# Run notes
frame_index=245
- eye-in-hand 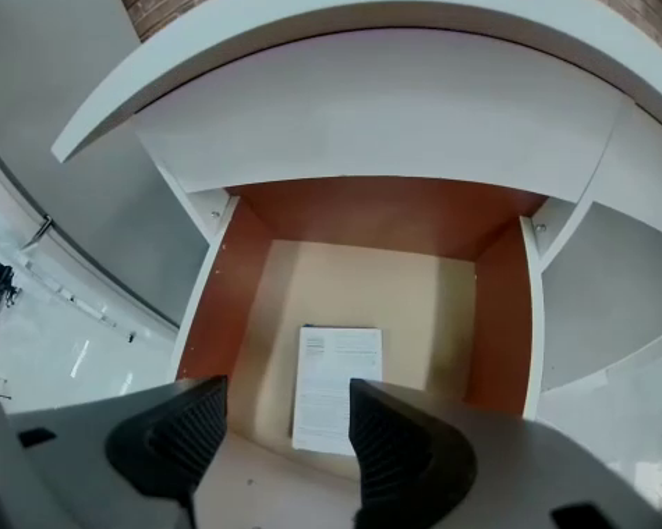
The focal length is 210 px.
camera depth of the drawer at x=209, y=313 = 19 cm
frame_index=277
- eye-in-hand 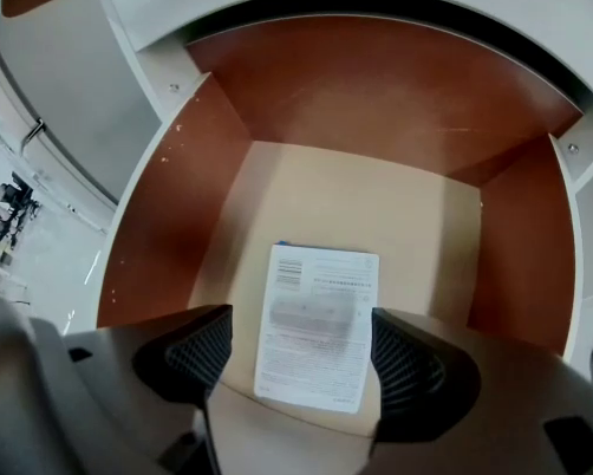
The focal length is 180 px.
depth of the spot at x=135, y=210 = 10 cm
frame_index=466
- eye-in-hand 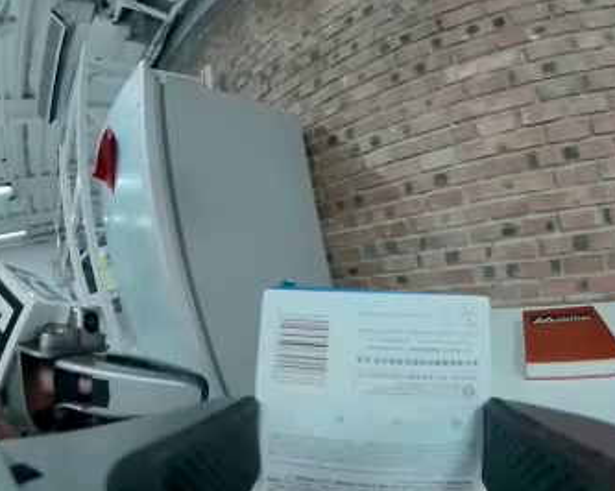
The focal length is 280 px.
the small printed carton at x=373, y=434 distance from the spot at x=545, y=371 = 46 cm
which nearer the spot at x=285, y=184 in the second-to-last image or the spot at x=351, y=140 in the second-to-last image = the spot at x=351, y=140 in the second-to-last image
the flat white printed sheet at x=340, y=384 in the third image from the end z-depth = 20 cm
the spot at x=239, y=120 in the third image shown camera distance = 79 cm
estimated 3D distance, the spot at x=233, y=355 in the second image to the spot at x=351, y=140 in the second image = 24 cm
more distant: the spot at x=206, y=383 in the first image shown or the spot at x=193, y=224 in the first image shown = the spot at x=193, y=224 in the first image shown
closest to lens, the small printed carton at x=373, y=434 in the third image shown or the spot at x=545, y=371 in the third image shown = the small printed carton at x=373, y=434 in the third image shown
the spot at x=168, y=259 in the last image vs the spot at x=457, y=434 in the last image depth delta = 52 cm
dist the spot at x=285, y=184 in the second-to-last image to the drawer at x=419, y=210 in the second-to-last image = 14 cm
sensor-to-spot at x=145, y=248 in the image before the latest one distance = 12 cm
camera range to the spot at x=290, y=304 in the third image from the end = 26 cm
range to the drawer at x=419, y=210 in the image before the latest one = 15 cm
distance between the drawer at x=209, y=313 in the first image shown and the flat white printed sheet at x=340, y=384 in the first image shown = 16 cm
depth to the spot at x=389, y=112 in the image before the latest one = 11 cm
